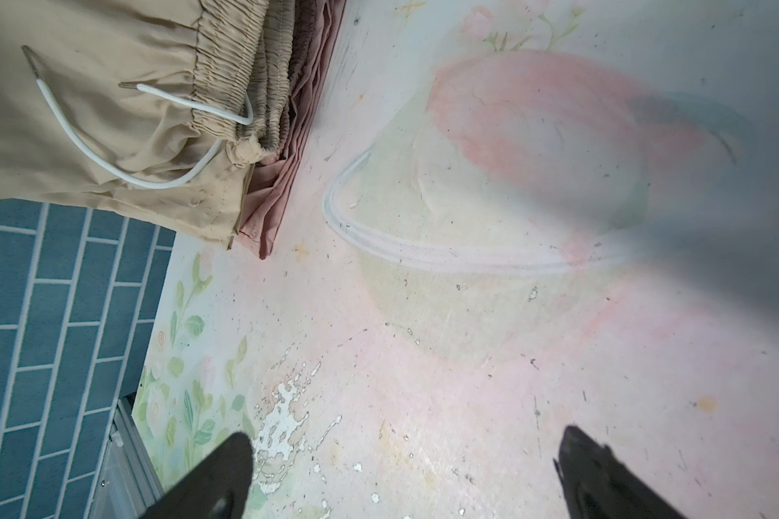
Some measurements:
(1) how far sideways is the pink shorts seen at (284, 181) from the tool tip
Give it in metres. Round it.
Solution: left: 0.11 metres
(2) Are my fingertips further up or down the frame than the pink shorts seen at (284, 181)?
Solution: down
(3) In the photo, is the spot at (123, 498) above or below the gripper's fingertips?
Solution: below
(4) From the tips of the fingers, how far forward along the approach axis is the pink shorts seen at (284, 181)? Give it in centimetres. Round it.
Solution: around 26 centimetres
